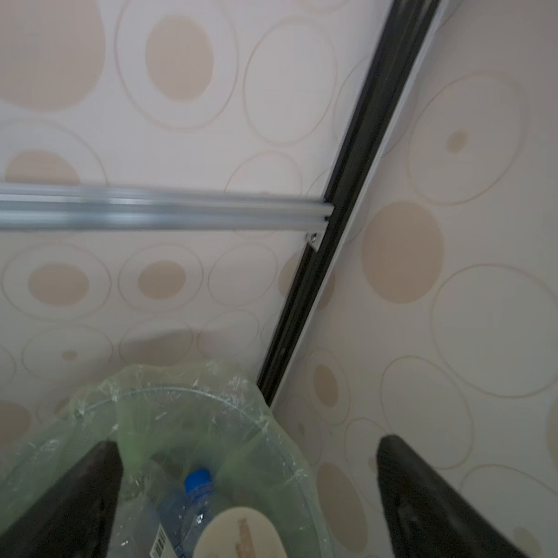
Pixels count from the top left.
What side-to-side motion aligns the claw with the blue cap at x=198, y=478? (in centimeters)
Left by 5.5 cm

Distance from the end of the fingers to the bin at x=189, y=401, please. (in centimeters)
25.0 cm

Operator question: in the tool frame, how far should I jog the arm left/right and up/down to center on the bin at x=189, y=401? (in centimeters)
Left by 5.9 cm, then down by 16.8 cm

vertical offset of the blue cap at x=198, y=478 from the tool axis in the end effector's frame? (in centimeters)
Down by 27.2 cm

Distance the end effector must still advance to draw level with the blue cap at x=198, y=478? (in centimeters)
16.5 cm

